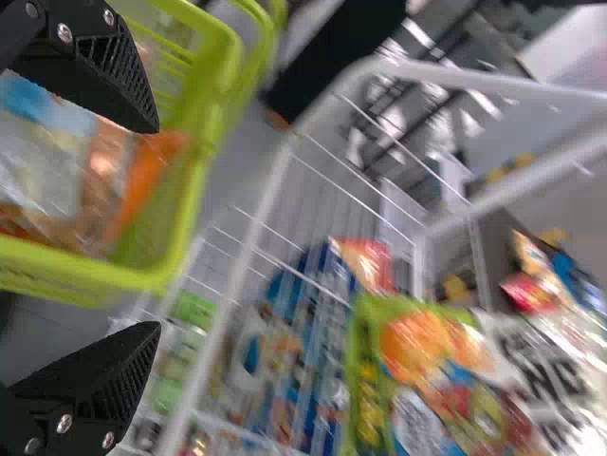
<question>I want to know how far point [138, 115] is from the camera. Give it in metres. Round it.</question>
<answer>around 0.15 metres</answer>
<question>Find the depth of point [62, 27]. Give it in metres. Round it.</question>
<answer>around 0.11 metres</answer>
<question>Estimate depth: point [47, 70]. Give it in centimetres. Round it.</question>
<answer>around 12 centimetres</answer>
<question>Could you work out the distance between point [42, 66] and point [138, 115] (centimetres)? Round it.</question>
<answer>around 4 centimetres</answer>
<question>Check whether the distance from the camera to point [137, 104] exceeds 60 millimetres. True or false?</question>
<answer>true</answer>
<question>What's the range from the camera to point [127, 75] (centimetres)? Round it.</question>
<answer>around 14 centimetres</answer>
